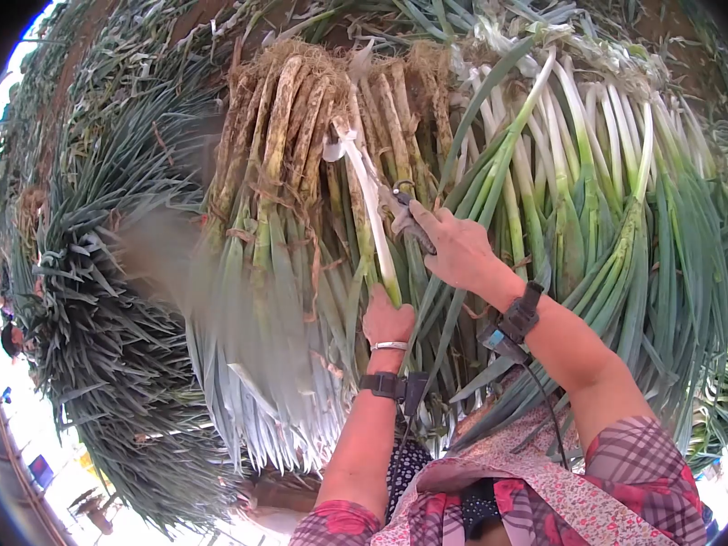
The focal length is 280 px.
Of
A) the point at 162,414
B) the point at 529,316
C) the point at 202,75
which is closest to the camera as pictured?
the point at 529,316

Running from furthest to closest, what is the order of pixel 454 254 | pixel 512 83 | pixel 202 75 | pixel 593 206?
pixel 202 75 → pixel 512 83 → pixel 593 206 → pixel 454 254

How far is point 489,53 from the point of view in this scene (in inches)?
17.89

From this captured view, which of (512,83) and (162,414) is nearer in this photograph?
(512,83)

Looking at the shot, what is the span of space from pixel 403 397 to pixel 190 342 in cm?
43.5

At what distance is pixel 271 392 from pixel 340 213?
15.10 inches

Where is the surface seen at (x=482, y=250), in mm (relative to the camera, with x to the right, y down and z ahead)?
(146, -29, 323)

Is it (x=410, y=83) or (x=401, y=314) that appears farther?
(x=410, y=83)

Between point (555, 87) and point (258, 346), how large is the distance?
84.0 cm

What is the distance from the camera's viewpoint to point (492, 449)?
0.44m

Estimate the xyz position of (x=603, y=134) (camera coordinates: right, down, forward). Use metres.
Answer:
(0.534, -0.324, 0.399)

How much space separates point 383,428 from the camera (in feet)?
1.10

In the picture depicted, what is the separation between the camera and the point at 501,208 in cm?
49.1

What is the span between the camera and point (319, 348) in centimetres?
56.7

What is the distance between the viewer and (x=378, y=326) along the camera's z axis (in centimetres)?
42.7

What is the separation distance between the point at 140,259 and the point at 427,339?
876 millimetres

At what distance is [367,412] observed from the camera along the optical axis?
344mm

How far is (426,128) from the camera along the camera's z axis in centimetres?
53.2

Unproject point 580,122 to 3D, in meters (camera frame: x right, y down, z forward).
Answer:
(0.429, -0.311, 0.377)

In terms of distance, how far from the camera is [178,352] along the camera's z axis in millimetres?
848

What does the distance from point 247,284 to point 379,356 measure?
0.848 feet

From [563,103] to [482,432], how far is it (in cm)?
74.0

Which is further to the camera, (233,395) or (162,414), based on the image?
(162,414)
